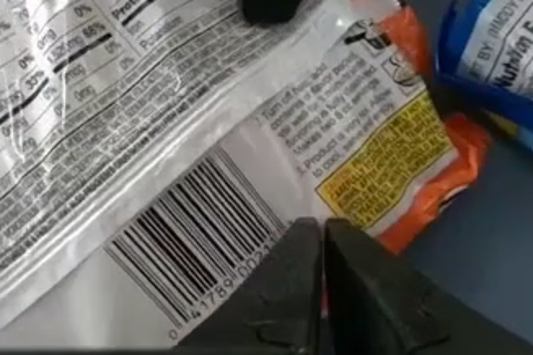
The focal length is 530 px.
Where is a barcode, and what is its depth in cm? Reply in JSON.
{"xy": [188, 246], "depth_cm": 10.7}
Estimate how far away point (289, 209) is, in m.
0.110
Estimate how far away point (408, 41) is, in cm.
12.1
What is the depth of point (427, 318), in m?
0.065
